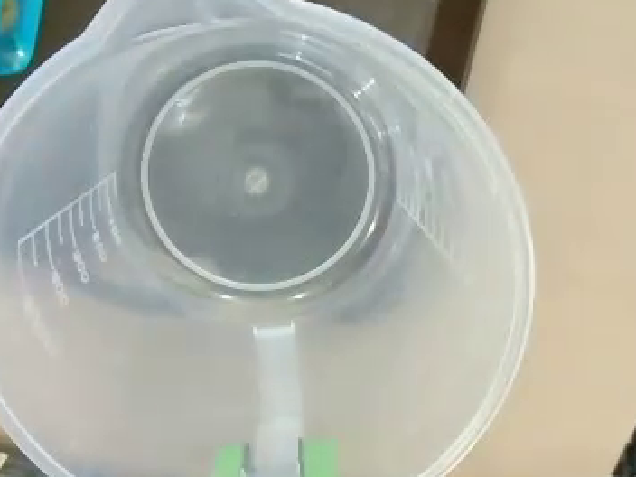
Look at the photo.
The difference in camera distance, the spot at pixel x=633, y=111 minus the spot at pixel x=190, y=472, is 10 inches.
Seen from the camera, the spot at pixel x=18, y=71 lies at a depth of 12 inches.
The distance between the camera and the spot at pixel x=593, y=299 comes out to 16 inches.
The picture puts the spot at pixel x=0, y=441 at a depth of 16 inches.
